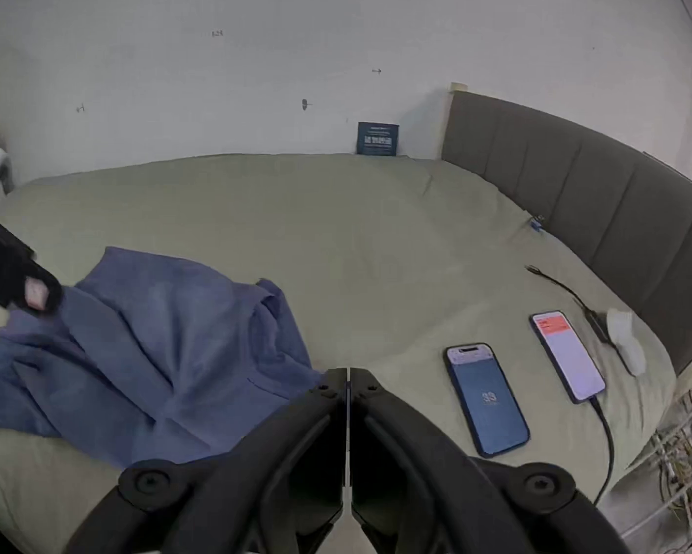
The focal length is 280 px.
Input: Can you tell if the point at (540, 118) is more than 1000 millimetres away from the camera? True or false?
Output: false
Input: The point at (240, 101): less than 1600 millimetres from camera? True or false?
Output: true
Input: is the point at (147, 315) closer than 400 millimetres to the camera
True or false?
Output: true
